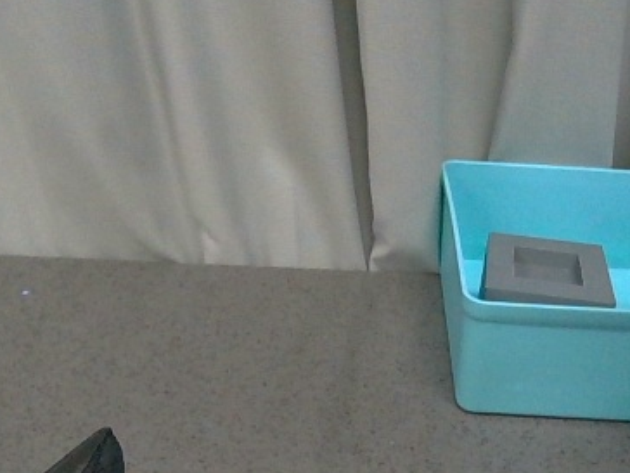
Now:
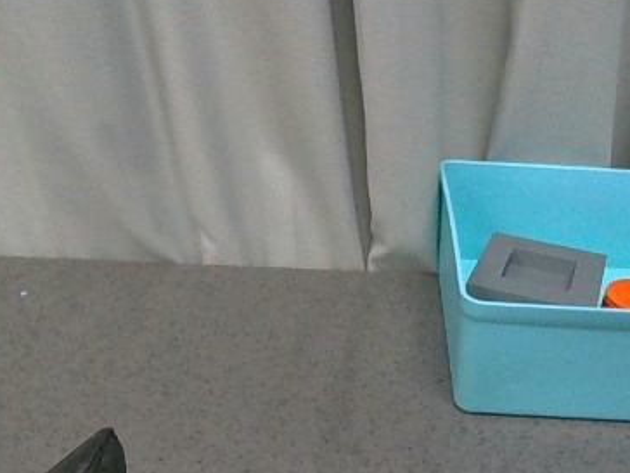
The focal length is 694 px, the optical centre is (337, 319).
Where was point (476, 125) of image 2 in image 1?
[478, 126]
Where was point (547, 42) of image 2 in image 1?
[550, 43]
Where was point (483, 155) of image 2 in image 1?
[485, 155]
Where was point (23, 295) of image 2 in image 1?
[25, 294]
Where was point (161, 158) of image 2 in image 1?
[164, 157]
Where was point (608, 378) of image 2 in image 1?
[610, 378]
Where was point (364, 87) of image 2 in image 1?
[366, 87]
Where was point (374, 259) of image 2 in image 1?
[376, 258]
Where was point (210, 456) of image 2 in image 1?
[212, 455]
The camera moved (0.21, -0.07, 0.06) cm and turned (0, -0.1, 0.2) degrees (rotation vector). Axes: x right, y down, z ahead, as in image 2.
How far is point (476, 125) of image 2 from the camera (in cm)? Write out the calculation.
Match in image 1: (478, 126)
Lens distortion: small
Without the rotation = (478, 126) rotated by (0, 0.1, -0.2) degrees = (479, 125)
Shift in x = 479 - 476 = 3 px, too small to triangulate
Estimated depth: about 61.5 cm
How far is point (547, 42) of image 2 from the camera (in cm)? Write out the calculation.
Match in image 1: (550, 43)
Lens distortion: small
Without the rotation = (550, 43) rotated by (0, 0.1, -0.2) degrees = (550, 42)
Shift in x = 550 - 547 = 3 px, too small to triangulate
Estimated depth: about 55.3 cm
